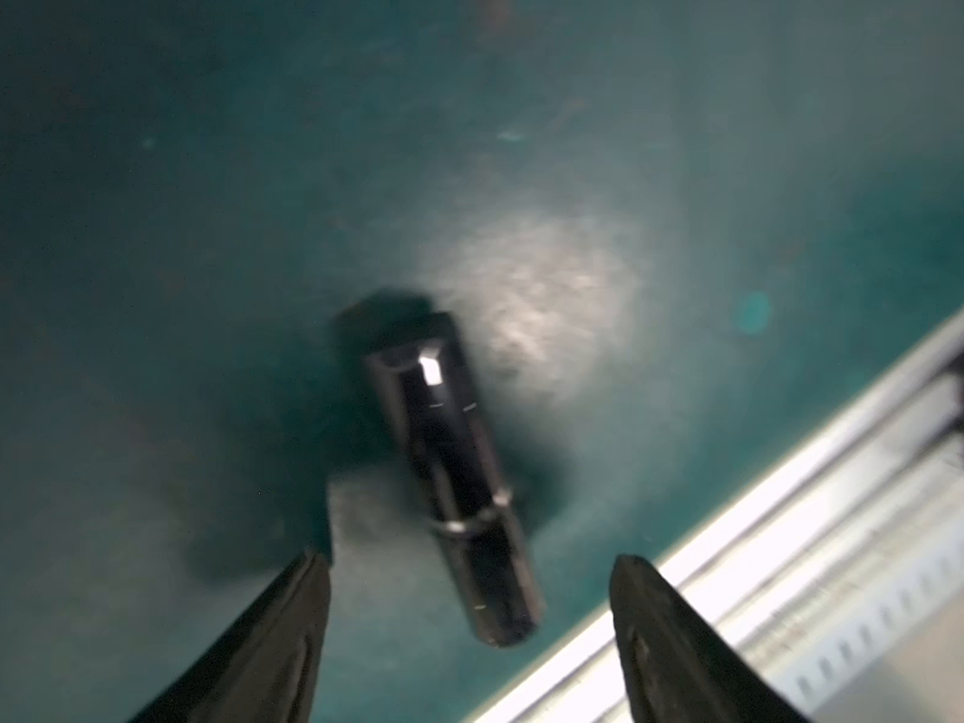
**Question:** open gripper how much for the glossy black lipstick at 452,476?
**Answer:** 1.8 cm.

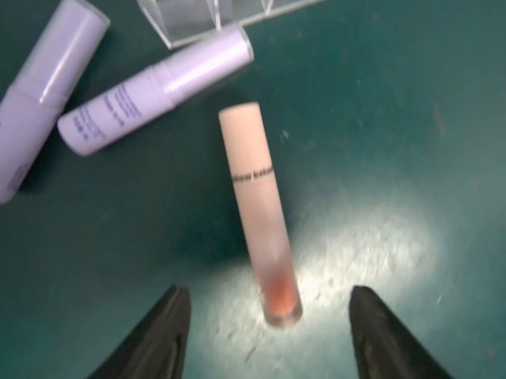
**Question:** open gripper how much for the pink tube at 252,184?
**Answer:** 1.8 cm.

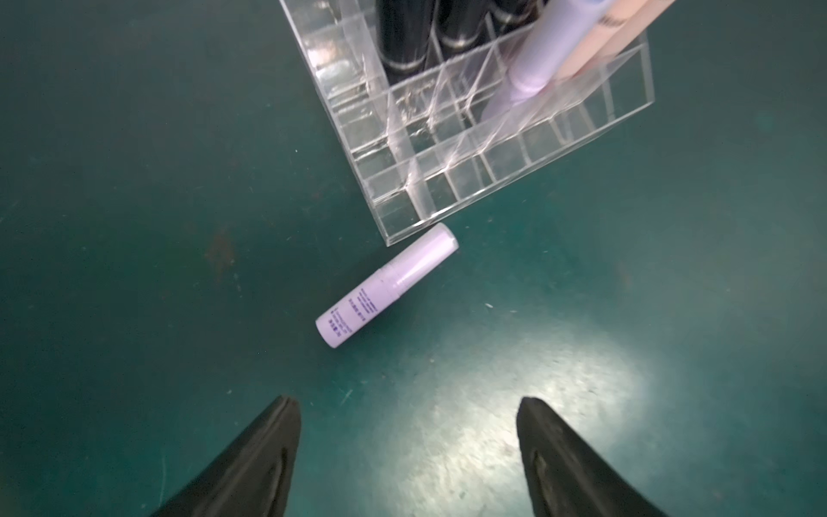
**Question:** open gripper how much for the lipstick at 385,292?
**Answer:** 1.7 cm.

